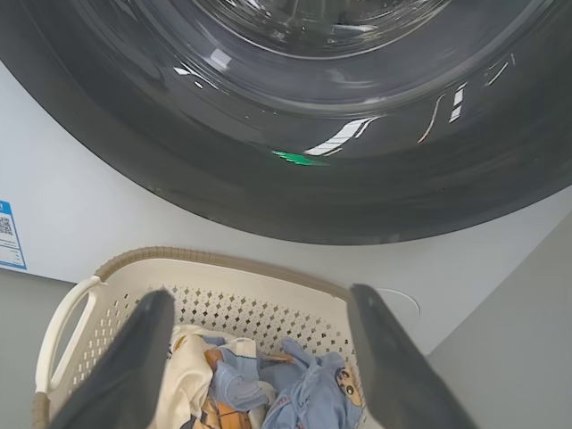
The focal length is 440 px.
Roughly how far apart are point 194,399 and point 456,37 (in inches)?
13.21

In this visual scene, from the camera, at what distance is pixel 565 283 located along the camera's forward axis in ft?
2.517

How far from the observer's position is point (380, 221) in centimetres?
35.4

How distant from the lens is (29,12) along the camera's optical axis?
0.266 m

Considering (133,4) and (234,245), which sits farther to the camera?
(234,245)

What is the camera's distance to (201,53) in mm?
322

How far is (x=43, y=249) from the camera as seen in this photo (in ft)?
1.496

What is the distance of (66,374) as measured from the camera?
1.112 feet

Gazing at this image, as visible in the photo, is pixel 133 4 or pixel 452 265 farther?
pixel 452 265

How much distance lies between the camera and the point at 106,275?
15.26 inches

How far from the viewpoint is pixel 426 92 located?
0.321 m

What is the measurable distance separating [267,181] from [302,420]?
202 millimetres

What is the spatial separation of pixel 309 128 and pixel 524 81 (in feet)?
0.471

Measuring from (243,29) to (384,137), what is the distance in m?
0.131

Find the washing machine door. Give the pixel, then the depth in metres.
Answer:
(104,116), 0.310 metres

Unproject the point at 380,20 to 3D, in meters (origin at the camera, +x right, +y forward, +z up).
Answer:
(0.069, 0.325, 0.141)

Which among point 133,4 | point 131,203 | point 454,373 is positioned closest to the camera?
point 133,4

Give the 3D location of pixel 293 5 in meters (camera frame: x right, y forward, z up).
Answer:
(0.005, 0.325, 0.153)
